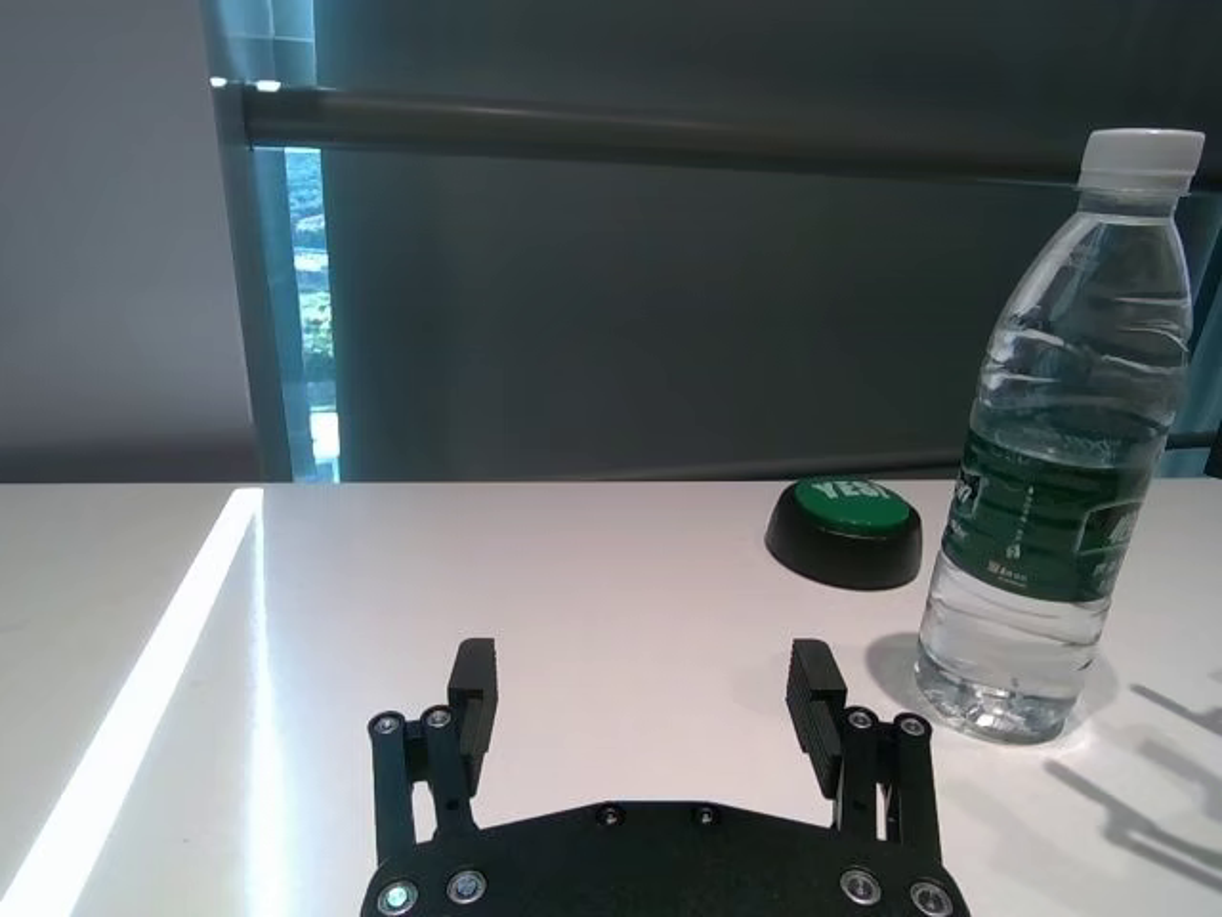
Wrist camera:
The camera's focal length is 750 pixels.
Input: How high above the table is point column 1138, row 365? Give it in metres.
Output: About 0.157 m
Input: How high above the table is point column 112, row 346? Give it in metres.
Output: About 0.080 m
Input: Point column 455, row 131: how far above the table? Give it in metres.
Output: About 0.221 m
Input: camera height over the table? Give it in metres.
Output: About 0.211 m
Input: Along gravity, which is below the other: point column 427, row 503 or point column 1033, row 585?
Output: Point column 427, row 503
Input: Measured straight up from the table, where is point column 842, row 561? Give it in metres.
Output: About 0.017 m
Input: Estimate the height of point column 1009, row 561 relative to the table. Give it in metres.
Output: About 0.080 m
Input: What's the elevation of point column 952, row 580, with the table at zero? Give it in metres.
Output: About 0.063 m
